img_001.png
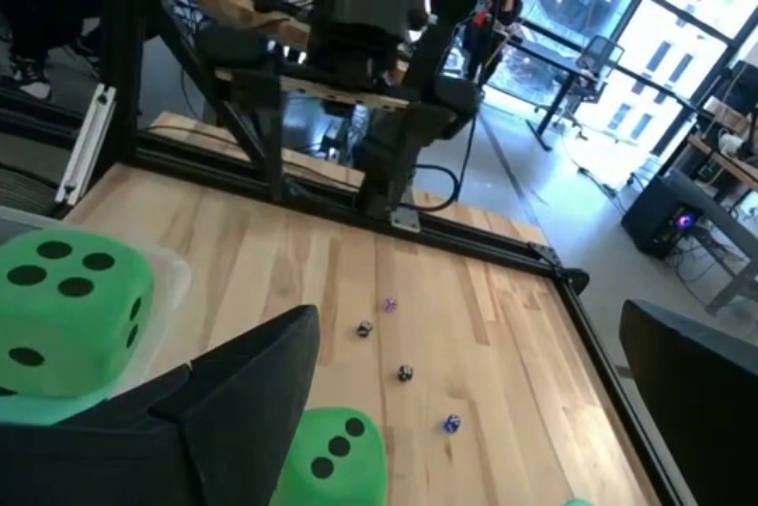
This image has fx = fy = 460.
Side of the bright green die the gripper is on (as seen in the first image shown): right
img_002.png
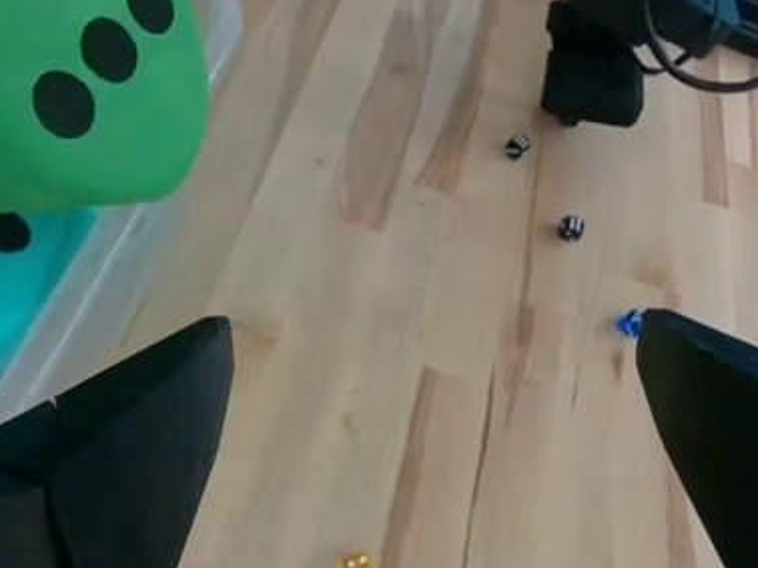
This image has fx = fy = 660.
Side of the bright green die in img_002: left.
